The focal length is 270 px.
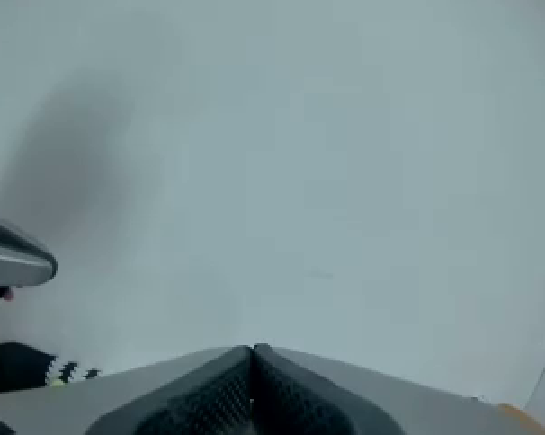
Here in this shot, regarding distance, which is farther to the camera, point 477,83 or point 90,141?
point 477,83

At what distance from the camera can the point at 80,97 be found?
562 millimetres

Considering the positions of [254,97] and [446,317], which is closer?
[254,97]

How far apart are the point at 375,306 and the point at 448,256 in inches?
10.19

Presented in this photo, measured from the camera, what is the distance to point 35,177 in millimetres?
564

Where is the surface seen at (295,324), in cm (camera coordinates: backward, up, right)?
(-66.7, -27.0, 6.1)

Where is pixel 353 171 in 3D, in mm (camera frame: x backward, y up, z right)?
(-653, 111, 199)

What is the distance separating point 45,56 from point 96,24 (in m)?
0.170

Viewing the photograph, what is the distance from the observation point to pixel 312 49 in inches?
24.24

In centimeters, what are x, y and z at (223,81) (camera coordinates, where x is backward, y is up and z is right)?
(-60.0, 32.4, -11.3)

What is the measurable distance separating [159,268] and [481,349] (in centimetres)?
103.4

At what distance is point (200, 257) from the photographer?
0.629 metres

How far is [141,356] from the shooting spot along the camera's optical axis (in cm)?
62.8

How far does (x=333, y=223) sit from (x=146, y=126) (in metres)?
0.508

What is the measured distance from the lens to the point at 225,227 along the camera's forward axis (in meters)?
0.630

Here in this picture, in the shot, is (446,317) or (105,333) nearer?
(105,333)

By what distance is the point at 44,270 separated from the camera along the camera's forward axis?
0.647ft

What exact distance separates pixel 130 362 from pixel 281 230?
532 millimetres

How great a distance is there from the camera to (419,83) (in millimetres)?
655

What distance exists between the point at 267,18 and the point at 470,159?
676mm

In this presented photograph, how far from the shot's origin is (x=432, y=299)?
0.709 m
